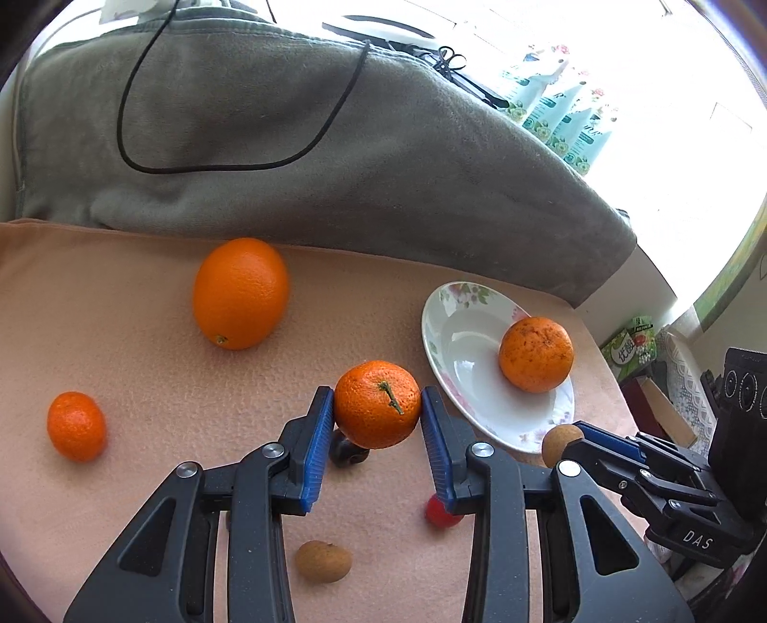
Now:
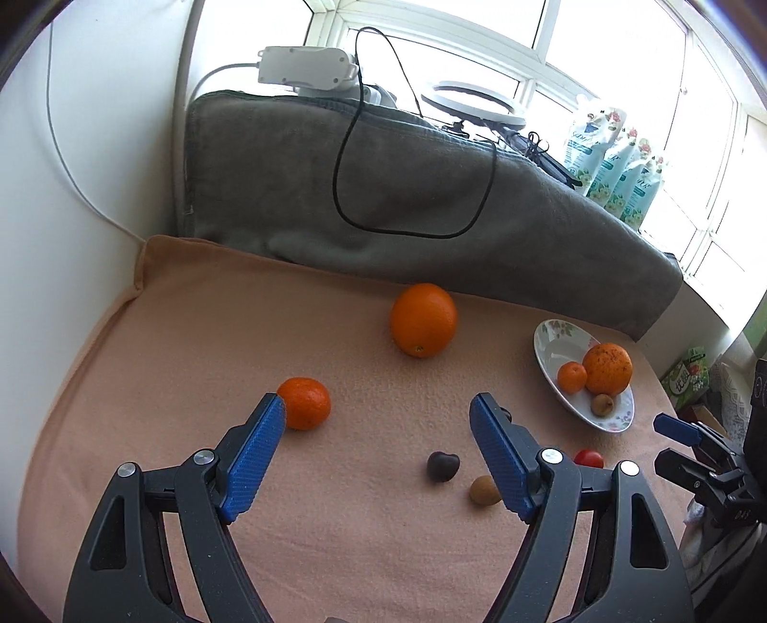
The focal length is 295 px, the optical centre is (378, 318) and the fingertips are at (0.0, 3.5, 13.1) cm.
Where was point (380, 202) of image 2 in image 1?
[191, 133]
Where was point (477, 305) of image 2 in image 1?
[342, 264]
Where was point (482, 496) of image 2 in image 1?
[313, 572]
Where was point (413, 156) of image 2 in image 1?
[226, 60]
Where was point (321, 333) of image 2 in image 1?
[118, 320]
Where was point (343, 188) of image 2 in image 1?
[146, 123]
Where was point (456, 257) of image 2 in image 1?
[298, 195]
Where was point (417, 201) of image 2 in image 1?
[238, 121]
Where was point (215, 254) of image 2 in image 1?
[39, 233]
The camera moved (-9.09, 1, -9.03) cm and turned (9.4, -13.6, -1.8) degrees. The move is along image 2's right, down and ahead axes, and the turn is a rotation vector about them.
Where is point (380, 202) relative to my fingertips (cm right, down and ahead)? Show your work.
Match in image 1: (191, 133)
Lens distortion: too large to triangulate
Depth by eye ~ 28.1 cm
Right of the camera ~ 0.3 cm
Down from the camera ~ -11.7 cm
From the fingertips = (right, down, depth) - fingertips = (0.3, -11.7, 28.1) - (0.0, 3.5, 13.1) = (0.3, -15.2, 15.0) cm
Between the fingers? no
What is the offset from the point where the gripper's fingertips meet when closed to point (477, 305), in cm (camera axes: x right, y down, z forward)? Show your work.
Match in image 1: (342, 264)
Lens distortion: small
Corrected for the turn = (342, 264) rotated by (-9.4, 13.6, 1.8) degrees = (413, 313)
Shift in x = 413 - 477 = -64 px
Pixels from centre = 413 - 378 = 35 px
Depth = (focal length * move right - pixels from centre * move ahead) / shift = (295 * (-9.09) - 35 * (-9.03)) / (-64) = (-2681.55 - (-316.05)) / (-64) = -2365.5 / (-64) = 37.0 cm
Right of the camera ~ 12.9 cm
Down from the camera ~ -1.7 cm
From the fingertips = (right, down, depth) - fingertips = (12.9, -1.7, 37.0) - (0.0, 3.5, 13.1) = (12.9, -5.2, 23.9) cm
Between the fingers? no
